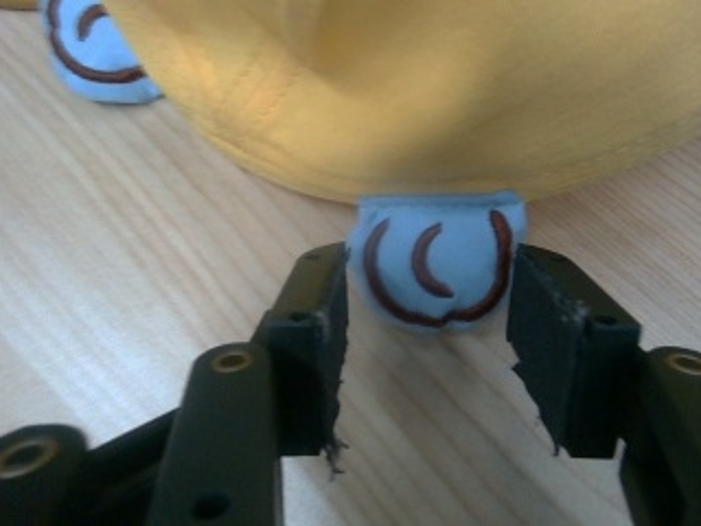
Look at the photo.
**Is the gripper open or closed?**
partly open, around the blue tab

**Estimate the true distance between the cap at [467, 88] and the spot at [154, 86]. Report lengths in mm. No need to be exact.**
103 mm.

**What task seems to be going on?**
grasping a yellow hat's blue tab

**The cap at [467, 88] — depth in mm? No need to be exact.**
100 mm.

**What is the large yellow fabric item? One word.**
hat

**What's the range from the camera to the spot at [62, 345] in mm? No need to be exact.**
132 mm.

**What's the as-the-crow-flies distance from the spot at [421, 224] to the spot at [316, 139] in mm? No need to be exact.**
34 mm.

